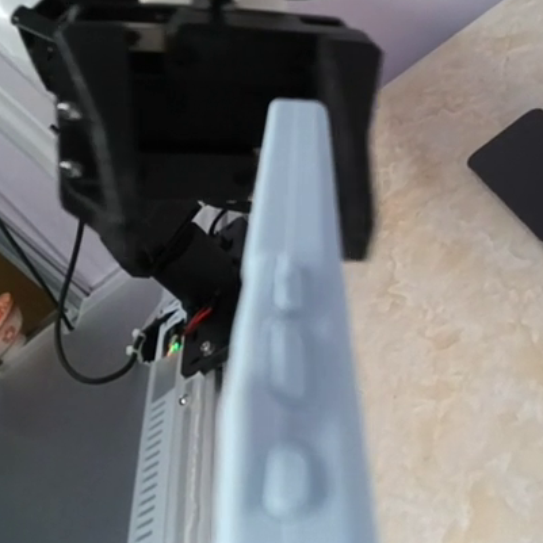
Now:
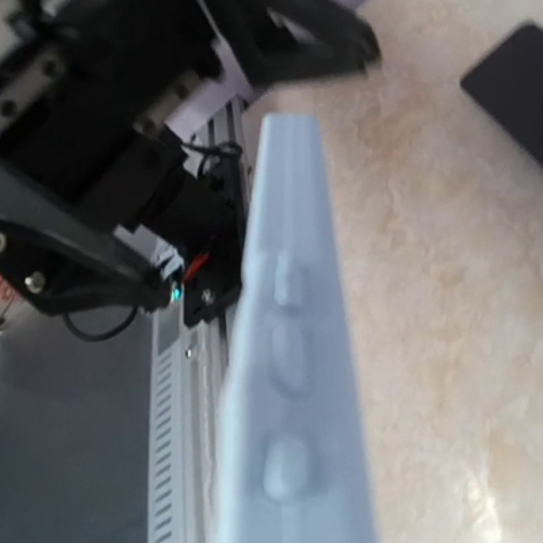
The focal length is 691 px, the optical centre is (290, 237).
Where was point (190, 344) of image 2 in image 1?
[184, 393]
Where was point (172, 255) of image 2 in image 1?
[176, 309]
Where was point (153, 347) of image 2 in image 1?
[148, 394]
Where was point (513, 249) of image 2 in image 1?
[507, 316]
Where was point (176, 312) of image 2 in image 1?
[174, 362]
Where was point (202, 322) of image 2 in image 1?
[198, 374]
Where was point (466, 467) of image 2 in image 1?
[447, 518]
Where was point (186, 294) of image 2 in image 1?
[185, 345]
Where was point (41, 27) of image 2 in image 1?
moved
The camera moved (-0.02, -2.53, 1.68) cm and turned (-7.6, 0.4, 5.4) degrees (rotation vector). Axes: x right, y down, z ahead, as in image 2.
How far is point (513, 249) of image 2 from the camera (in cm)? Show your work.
Same point in image 1: (507, 316)
Lens distortion: too large to triangulate
Depth ≈ 37.6 cm
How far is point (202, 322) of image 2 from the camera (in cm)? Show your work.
Same point in image 1: (198, 374)
Lens distortion: small
Corrected for the turn = (198, 374) rotated by (7.6, -0.4, -5.4) degrees = (204, 289)
Shift in y = 289 - 322 = -33 px
Pixels from centre = 289 - 237 = 52 px
Depth = (focal length * move down - pixels from centre * move ahead) / shift = (691 * (-2.53) - 52 * 1.68) / (-33) = (-1748.23 - 87.36) / (-33) = -1835.59 / (-33) = 55.6 cm
